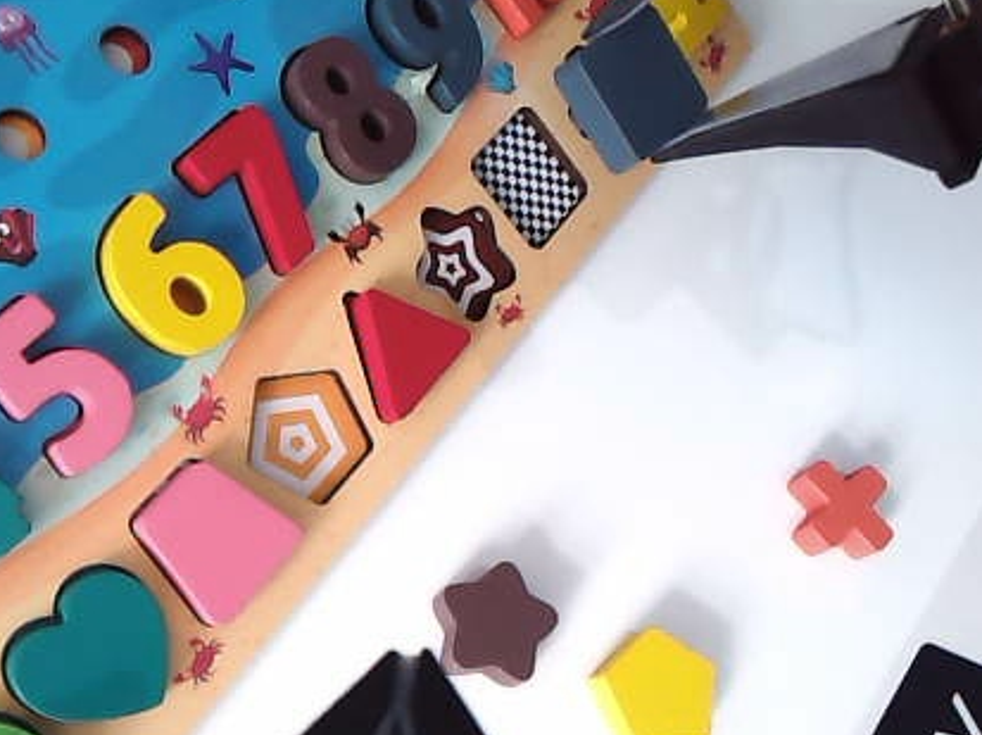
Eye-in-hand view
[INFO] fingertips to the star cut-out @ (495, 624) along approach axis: 5.4 in
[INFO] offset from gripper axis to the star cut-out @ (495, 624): 0.3 in to the right, 3.1 in down
